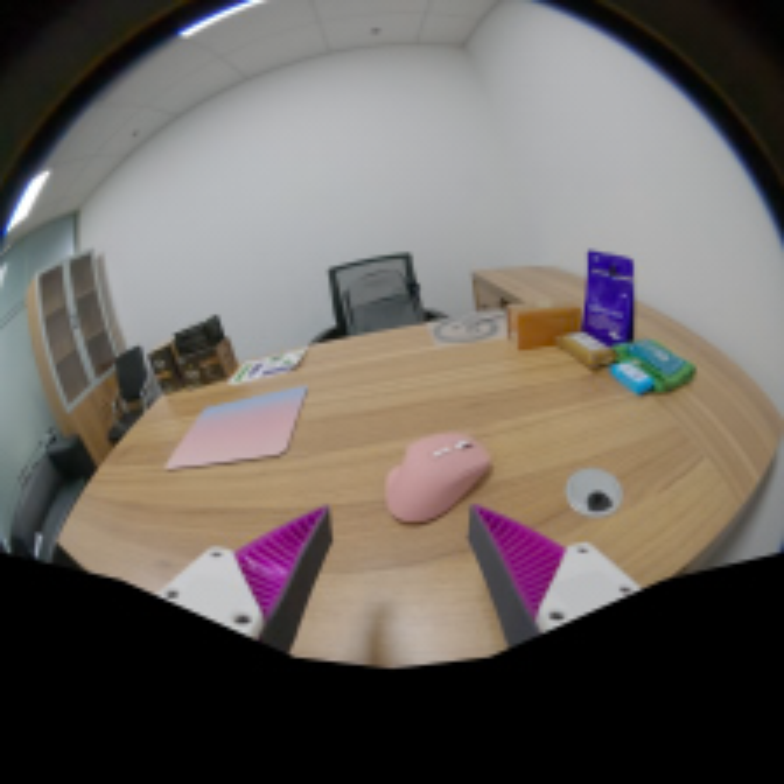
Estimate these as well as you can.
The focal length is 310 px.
Q: Across, is the pink mouse at pixel [435, 470] bigger than 0.2 m? Answer yes or no.
A: No
Q: Estimate how far from the lens the pink mouse at pixel [435, 470] is. I need it in m. A rough figure will do. Answer in a sentence.
A: That's 0.29 m.
